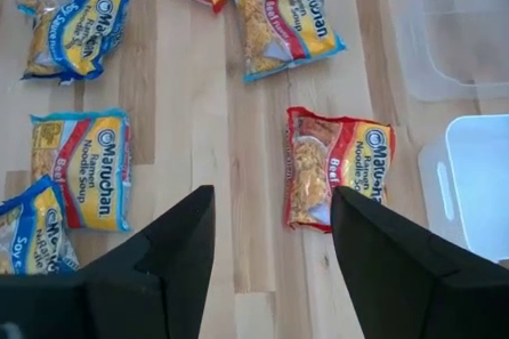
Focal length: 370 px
<question>I want to know the distance between the gripper fingertips and the red packet near (337, 164). Tell me briefly.</question>
<answer>Close to 30.6 cm.</answer>
<question>My fingers vs the white bin near (482, 194): how far apart, left to right? Tell me briefly.</question>
<answer>26.5 cm to the right to line up with the white bin near (482, 194).</answer>
<question>Give the along-axis distance from the fingertip plane to the white bin near (482, 194). Tell me briefly.</question>
<answer>I'd say 27.0 cm.</answer>
